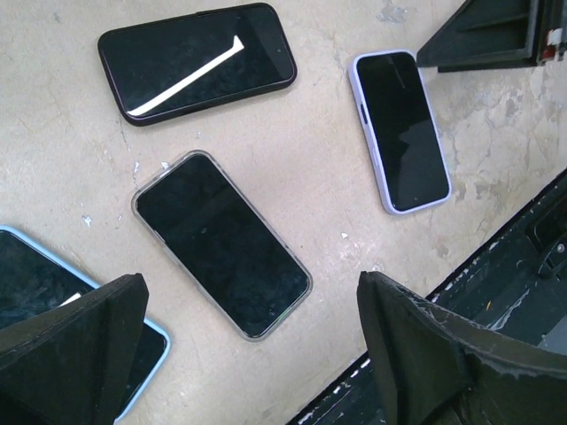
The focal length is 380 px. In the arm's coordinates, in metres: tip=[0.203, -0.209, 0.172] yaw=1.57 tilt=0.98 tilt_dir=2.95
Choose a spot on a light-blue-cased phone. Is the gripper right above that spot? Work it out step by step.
Light-blue-cased phone: at (25, 300)
Going straight down, the gripper lands at: (208, 271)
Offset right in the picture ≈ -0.123 m
Offset up in the picture ≈ -0.019 m
Picture right, in the arm's axes = (cos(yaw), sin(yaw)) = (cos(1.57), sin(1.57)) = (0.001, 1.000)
Picture up, in the arm's axes = (-sin(yaw), cos(yaw)) = (-1.000, 0.001)
Move = offset right * picture right + offset up * picture up = -0.123 * (0.001, 1.000) + (-0.019) * (-1.000, 0.001) = (0.019, -0.123) m
New position = tip + move = (0.203, -0.209) + (0.019, -0.123) = (0.222, -0.332) m
Length of the move = sqrt(0.019^2 + (-0.123)^2) = 0.124 m
Lined up (within 0.02 m)? 0.124 >= 0.02, so no
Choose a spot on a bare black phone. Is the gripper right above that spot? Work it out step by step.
Bare black phone: at (196, 60)
Going straight down, the gripper lands at: (208, 271)
Offset right in the picture ≈ -0.014 m
Offset up in the picture ≈ 0.167 m
Picture right, in the arm's axes = (cos(yaw), sin(yaw)) = (cos(1.57), sin(1.57)) = (0.001, 1.000)
Picture up, in the arm's axes = (-sin(yaw), cos(yaw)) = (-1.000, 0.001)
Move = offset right * picture right + offset up * picture up = -0.014 * (0.001, 1.000) + 0.167 * (-1.000, 0.001) = (-0.167, -0.014) m
New position = tip + move = (0.203, -0.209) + (-0.167, -0.014) = (0.036, -0.223) m
Length of the move = sqrt((-0.167)^2 + (-0.014)^2) = 0.168 m
Lined up (within 0.02 m)? 0.168 >= 0.02, so no
